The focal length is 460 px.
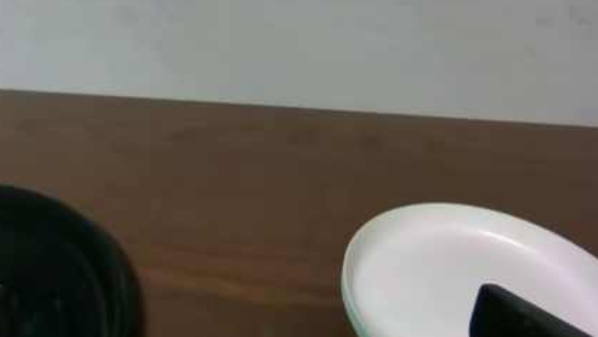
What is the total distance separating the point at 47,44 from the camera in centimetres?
57.5

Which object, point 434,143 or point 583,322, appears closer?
point 583,322

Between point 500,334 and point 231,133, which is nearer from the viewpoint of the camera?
point 500,334

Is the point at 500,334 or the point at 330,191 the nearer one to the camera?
the point at 500,334

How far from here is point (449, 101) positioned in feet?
2.052

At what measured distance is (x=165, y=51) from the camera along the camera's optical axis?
0.585m

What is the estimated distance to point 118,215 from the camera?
15.59 inches

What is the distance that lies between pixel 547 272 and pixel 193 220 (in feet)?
0.910

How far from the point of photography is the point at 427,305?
32.8 cm

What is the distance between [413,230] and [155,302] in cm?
20.5

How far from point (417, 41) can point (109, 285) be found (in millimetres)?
456

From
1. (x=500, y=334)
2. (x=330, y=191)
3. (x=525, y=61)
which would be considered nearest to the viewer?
(x=500, y=334)

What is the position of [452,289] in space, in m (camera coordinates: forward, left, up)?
(0.342, -0.106, -0.085)

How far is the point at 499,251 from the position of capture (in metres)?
0.376

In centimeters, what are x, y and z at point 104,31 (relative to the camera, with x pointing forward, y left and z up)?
(56.8, 25.5, 17.9)

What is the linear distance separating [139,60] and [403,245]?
420mm

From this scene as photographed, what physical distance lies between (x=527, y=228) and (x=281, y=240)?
192 mm

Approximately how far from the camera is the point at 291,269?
14.17 inches

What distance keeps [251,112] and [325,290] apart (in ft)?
1.056

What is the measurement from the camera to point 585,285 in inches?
13.70

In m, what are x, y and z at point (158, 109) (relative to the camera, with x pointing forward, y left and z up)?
(0.599, 0.190, 0.079)

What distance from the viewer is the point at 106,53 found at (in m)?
0.583

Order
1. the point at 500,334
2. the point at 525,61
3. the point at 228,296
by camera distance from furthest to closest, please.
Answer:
the point at 525,61 → the point at 228,296 → the point at 500,334
